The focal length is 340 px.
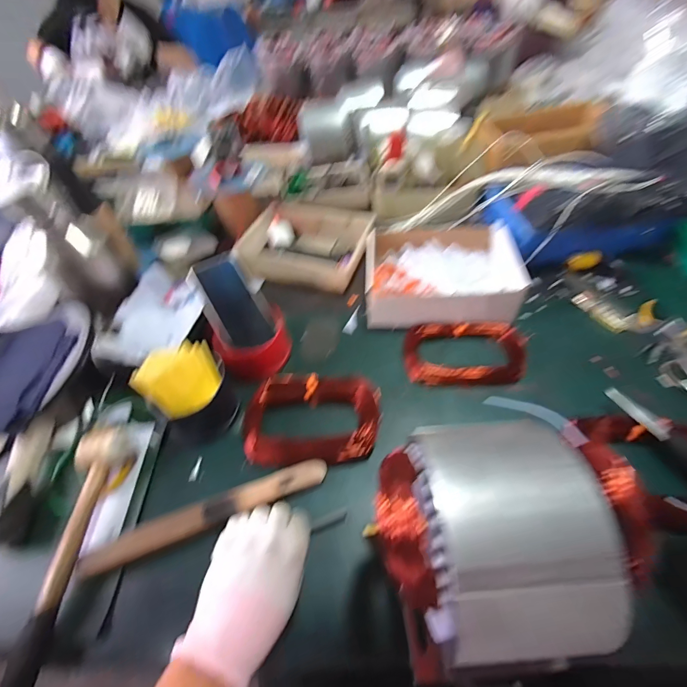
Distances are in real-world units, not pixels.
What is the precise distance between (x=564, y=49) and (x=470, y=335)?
1348 millimetres

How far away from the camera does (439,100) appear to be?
113.4 cm

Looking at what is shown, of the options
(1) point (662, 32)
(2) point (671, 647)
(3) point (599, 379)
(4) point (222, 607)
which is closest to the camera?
(4) point (222, 607)

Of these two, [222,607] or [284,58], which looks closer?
[222,607]

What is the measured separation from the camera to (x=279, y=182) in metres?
0.86

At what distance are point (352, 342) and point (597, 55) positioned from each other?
4.485 ft

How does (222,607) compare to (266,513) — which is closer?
(222,607)

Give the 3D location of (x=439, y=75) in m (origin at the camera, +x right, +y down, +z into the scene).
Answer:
(0.230, -0.639, 0.813)

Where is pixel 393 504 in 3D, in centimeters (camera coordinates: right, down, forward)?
(3.6, 11.4, 24.1)

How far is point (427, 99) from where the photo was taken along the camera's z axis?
46.25 inches

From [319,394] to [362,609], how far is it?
0.26 meters

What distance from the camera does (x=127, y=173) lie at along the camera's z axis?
0.99 m

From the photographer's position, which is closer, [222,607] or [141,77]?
[222,607]

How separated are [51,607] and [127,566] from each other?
0.07m

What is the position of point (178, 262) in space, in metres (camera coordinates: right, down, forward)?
(-0.325, -0.160, 0.670)

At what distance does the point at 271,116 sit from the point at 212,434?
105.4cm

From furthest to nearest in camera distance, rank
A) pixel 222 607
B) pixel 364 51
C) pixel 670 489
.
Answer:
pixel 364 51 → pixel 670 489 → pixel 222 607

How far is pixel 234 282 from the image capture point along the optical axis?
1.764ft

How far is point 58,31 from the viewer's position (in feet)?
4.38

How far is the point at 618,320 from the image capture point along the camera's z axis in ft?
1.78

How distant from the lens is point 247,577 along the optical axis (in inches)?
11.69

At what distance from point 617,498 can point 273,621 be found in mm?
284

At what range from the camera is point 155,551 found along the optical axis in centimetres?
38.8
